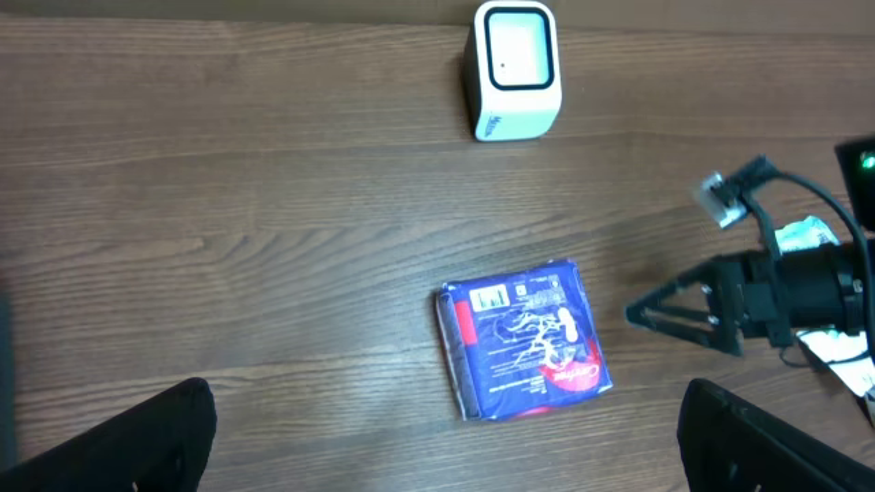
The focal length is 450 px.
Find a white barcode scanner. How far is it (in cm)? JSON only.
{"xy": [512, 77], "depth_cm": 45.0}
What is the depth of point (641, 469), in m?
0.424
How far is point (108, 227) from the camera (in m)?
0.403
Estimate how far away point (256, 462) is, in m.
0.369
